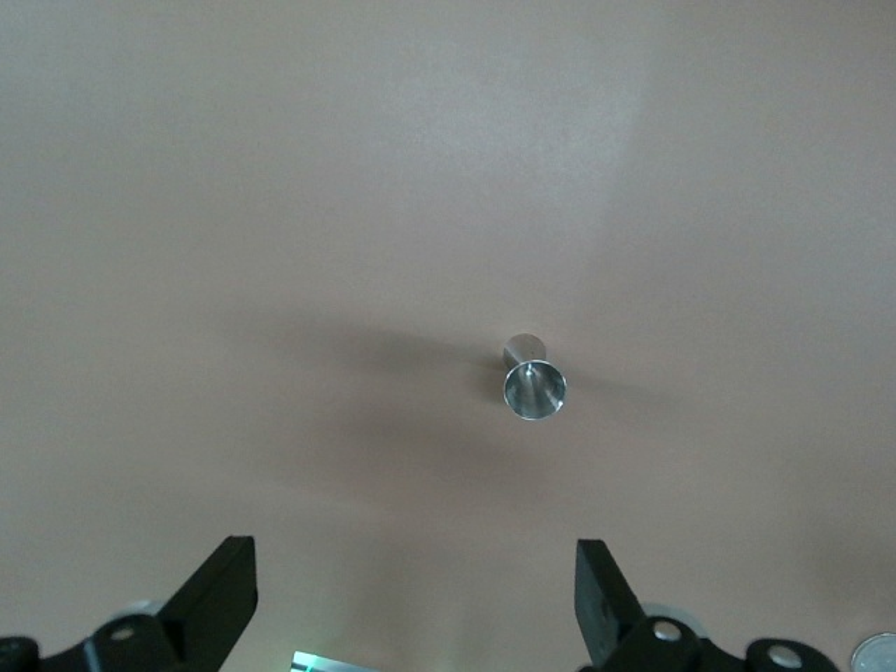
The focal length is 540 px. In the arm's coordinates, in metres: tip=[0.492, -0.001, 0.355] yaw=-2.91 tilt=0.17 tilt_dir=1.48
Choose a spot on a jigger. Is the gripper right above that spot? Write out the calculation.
Jigger: at (535, 382)
Where the gripper would land: (462, 313)
Offset right in the image: about 0.060 m
Offset up in the image: about -0.035 m
Image right, in the arm's axes = (cos(yaw), sin(yaw)) = (cos(-2.91), sin(-2.91)) = (-0.973, -0.230)
Image up, in the arm's axes = (-sin(yaw), cos(yaw)) = (0.230, -0.973)
Move = offset right * image right + offset up * image up = 0.060 * (-0.973, -0.230) + (-0.035) * (0.230, -0.973) = (-0.066, 0.020) m
New position = tip + move = (0.492, -0.001) + (-0.066, 0.020) = (0.426, 0.019) m
Distance to move = sqrt((-0.066)^2 + 0.020^2) = 0.069 m
Lined up (within 0.02 m)? 0.069 >= 0.02, so no
